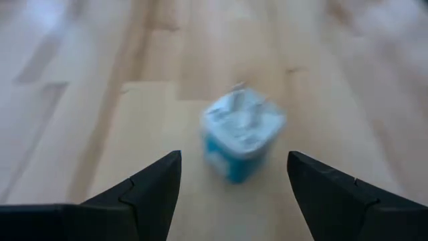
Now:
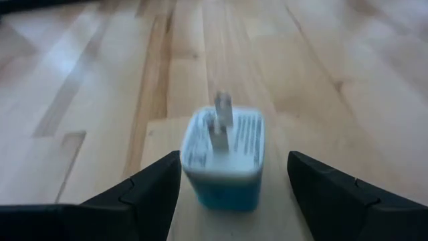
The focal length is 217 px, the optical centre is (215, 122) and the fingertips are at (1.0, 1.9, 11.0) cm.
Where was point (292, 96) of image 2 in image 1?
[249, 75]
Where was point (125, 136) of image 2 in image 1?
[102, 91]
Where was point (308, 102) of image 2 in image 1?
[261, 82]
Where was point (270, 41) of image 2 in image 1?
[244, 24]
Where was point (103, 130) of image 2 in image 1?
[82, 84]
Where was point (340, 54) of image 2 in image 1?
[300, 45]
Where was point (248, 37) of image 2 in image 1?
[225, 18]
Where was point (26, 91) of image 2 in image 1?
[7, 37]
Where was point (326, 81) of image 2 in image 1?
[281, 66]
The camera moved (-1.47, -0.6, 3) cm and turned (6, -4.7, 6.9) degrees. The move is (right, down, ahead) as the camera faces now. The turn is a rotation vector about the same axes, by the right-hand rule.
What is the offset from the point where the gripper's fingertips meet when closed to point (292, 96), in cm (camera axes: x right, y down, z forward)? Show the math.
In image 1: (249, 75)
Lens distortion: small
Without the rotation = (249, 75) rotated by (-6, 4.7, -6.9) degrees = (262, 93)
Disparity in x = 262 - 292 = -30 px
Pixels from centre = 262 - 215 = 47 px
Depth = (focal length * move right - pixels from centre * move ahead) / disparity = (217 * (-1.47) - 47 * 3) / (-30) = (-318.99 - 141) / (-30) = -459.99 / (-30) = 15.3 cm
Right of the camera = (x - centre x) * depth / focal length = (292 - 215) * 15.3 / 217 = 5.4 cm
Down from the camera = (y - centre y) * depth / focal length = (96 - 122) * 15.3 / 217 = -1.8 cm
From the fingertips = (right, down, depth) - fingertips = (5.4, -1.8, 15.3) - (1.0, 1.9, 11.0) = (4.4, -3.7, 4.3) cm
Would closing now pinch that exact spot? no
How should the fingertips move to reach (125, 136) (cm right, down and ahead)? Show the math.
In image 1: (102, 91)
Lens distortion: small
Without the rotation = (102, 91) rotated by (-6, 4.7, -6.9) degrees = (123, 127)
Disparity in y = 127 - 136 = -9 px, too small to triangulate
Depth ≈ 15.3 cm
Right of the camera = (x - centre x) * depth / focal length = (125 - 215) * 15.3 / 217 = -6.3 cm
Down from the camera = (y - centre y) * depth / focal length = (136 - 122) * 15.3 / 217 = 1.0 cm
From the fingertips = (right, down, depth) - fingertips = (-6.3, 1.0, 15.3) - (1.0, 1.9, 11.0) = (-7.3, -0.9, 4.3) cm
Would closing now pinch that exact spot? no
